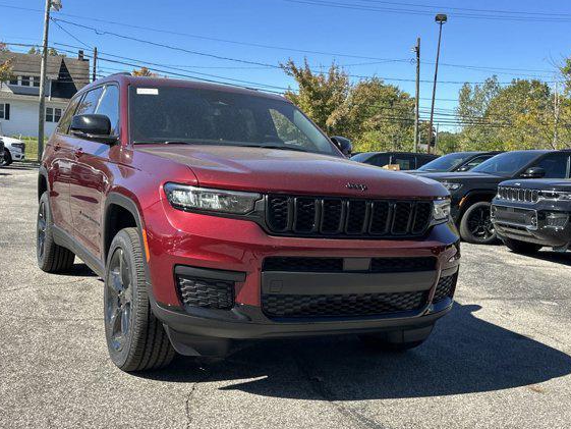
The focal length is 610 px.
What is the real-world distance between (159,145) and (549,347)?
10.2 feet

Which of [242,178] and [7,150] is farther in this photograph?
[7,150]

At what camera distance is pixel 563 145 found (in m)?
40.7

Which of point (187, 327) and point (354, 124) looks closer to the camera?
point (187, 327)

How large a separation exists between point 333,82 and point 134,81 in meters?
35.2

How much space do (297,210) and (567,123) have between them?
37.0 meters

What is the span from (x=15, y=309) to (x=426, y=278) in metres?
3.14

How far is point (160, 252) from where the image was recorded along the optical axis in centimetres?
296

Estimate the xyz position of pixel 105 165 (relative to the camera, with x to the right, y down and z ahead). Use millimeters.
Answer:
(-1168, -317, 3965)

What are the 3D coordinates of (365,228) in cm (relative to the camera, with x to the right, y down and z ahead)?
(41, 7, 315)

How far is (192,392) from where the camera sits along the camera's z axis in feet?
10.6

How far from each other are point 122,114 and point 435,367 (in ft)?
8.63

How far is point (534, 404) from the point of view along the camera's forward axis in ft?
11.0

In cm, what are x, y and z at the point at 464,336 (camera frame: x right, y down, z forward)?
(134, 91, 458)

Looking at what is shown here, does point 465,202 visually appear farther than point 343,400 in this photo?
Yes

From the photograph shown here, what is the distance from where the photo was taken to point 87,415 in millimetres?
2905

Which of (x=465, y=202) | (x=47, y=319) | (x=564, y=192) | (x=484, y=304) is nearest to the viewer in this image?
(x=47, y=319)

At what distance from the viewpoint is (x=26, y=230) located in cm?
878

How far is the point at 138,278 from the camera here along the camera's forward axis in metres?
3.15

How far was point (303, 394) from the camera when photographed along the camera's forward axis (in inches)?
129

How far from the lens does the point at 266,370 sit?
3.62 m

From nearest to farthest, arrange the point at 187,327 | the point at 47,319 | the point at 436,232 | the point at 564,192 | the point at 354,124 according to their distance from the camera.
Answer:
the point at 187,327 → the point at 436,232 → the point at 47,319 → the point at 564,192 → the point at 354,124

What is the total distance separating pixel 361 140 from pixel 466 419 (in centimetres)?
4478
